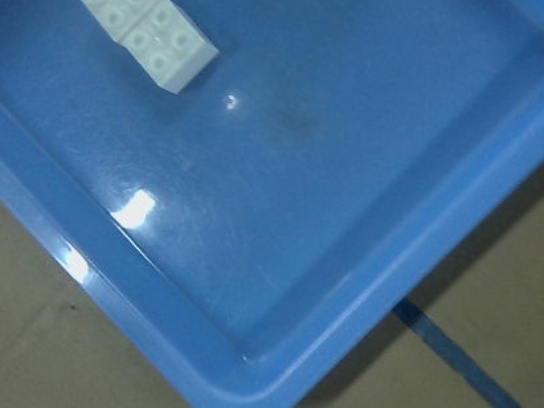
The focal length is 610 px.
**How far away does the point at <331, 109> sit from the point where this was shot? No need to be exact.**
~306 millimetres

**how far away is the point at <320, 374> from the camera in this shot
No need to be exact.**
~275 millimetres

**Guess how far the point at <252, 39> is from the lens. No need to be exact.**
~320 millimetres

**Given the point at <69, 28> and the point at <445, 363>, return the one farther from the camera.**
the point at <69, 28>

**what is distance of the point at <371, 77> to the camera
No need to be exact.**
~301 millimetres

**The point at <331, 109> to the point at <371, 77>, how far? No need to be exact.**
~25 millimetres

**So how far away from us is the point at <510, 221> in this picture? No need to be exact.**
~282 millimetres

